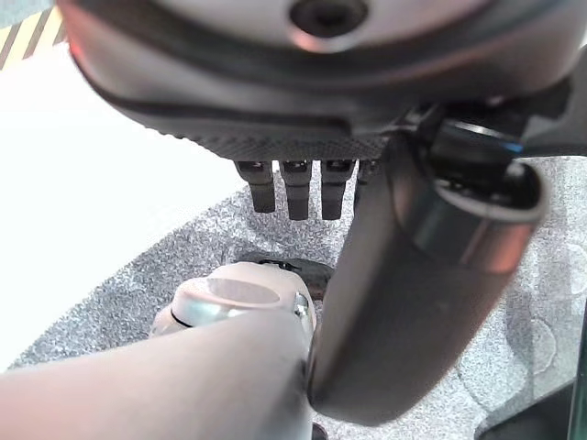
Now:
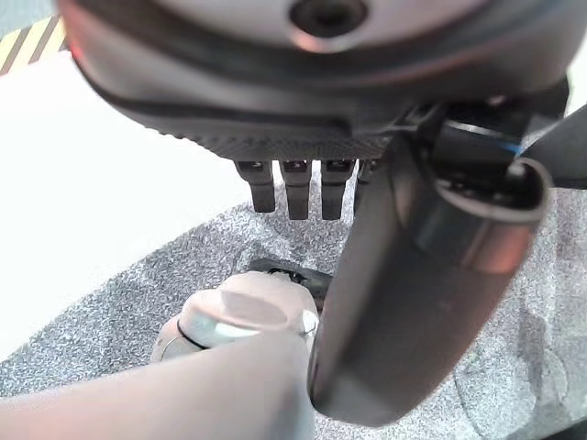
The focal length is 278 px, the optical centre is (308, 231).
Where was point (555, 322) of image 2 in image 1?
[540, 288]
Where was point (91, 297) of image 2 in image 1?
[79, 307]
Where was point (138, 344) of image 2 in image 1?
hidden
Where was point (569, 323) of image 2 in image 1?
[553, 287]
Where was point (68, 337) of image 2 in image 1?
[60, 349]
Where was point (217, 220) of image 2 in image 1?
[202, 218]
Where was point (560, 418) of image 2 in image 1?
[554, 380]
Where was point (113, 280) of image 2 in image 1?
[100, 288]
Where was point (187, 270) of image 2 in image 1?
[176, 271]
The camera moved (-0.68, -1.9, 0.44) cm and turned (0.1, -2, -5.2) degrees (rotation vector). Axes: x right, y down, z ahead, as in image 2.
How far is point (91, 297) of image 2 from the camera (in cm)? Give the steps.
Same point in image 1: (79, 307)
Lens distortion: small
With the camera's turn undone = (79, 307) rotated by (-0.1, 2, 5.2) degrees = (89, 285)
Disparity in y = 285 - 297 = -12 px
Pixels from centre = 285 - 231 = 54 px
Depth = (focal length * move down - pixels from centre * move ahead) / disparity = (278 * (-1.9) - 54 * 0.44) / (-12) = (-528.2 - 23.76) / (-12) = -551.96 / (-12) = 46.0 cm
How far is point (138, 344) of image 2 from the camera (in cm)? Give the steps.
Same point in image 1: hidden, so can't triangulate
Depth: about 46.7 cm
